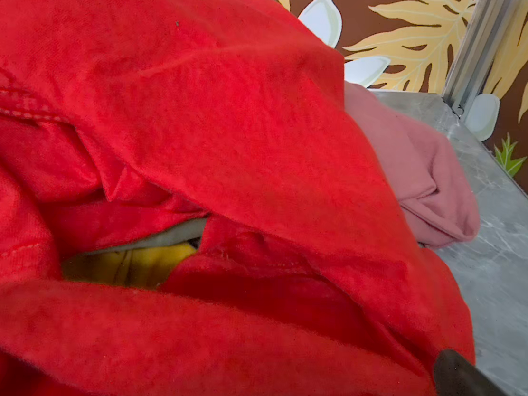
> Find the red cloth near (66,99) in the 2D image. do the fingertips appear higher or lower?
lower
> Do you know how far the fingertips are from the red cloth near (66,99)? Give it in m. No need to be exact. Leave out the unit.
0.10
